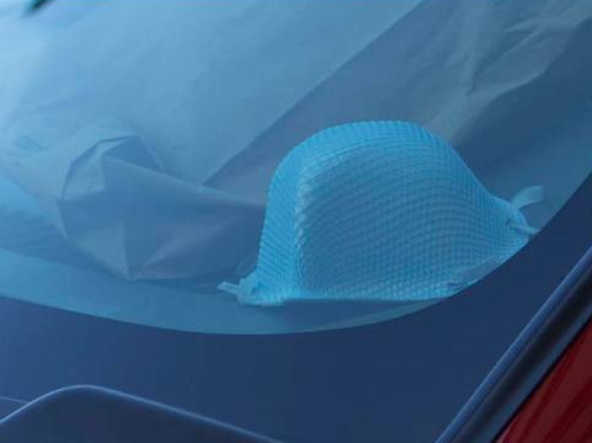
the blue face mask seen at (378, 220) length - 13.8 cm
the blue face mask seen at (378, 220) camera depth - 80.1 cm
